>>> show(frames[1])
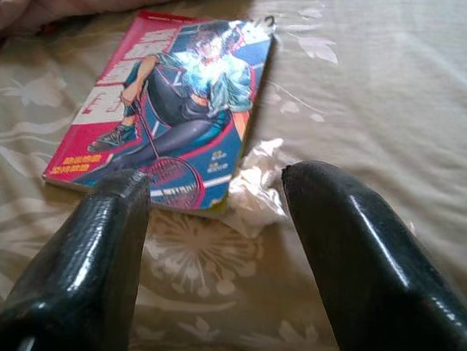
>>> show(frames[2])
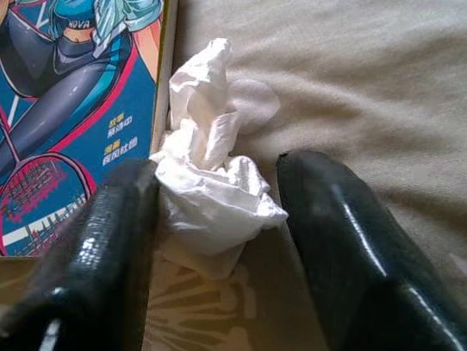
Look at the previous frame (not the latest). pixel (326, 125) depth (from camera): 22 cm
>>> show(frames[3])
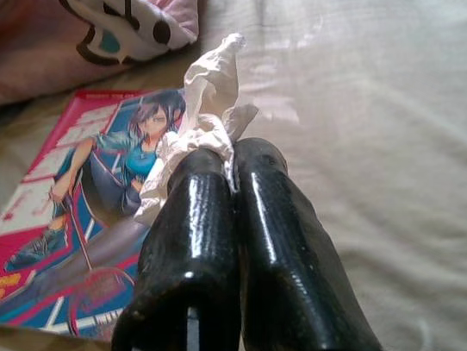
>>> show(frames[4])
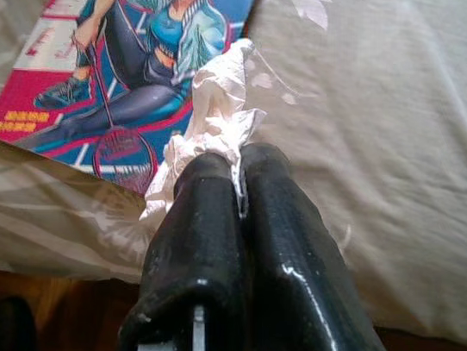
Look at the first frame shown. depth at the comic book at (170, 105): 24 cm
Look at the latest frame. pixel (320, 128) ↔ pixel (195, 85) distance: 12 cm
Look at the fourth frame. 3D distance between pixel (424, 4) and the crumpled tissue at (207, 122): 21 cm
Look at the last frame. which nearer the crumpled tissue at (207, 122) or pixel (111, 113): the crumpled tissue at (207, 122)
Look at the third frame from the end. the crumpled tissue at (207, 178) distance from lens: 9 cm
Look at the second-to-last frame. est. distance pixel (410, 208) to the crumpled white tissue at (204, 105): 12 cm
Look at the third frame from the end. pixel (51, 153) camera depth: 11 cm
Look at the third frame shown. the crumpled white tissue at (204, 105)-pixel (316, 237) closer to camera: pixel (316, 237)
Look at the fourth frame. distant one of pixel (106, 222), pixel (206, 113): pixel (106, 222)
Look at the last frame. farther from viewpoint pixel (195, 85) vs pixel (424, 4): pixel (424, 4)
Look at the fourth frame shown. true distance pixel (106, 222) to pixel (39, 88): 10 cm
